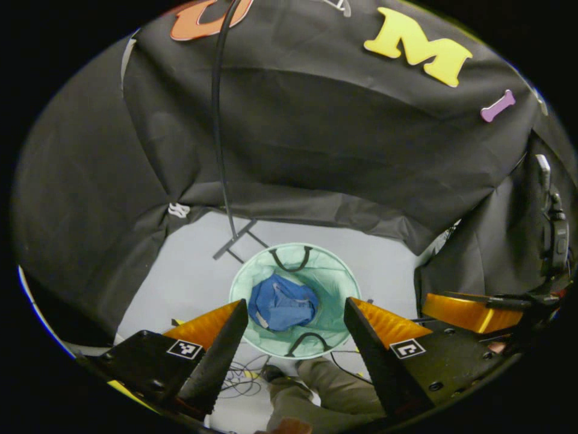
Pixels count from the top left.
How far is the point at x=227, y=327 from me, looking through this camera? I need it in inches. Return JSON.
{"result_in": 4.1}

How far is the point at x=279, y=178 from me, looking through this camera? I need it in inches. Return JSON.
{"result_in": 31.2}

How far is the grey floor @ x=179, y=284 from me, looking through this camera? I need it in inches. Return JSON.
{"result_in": 33.1}

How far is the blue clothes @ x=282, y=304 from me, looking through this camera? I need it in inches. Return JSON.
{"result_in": 25.2}

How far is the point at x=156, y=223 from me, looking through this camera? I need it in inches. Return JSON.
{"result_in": 36.4}

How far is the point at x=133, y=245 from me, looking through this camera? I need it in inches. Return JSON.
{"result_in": 31.4}

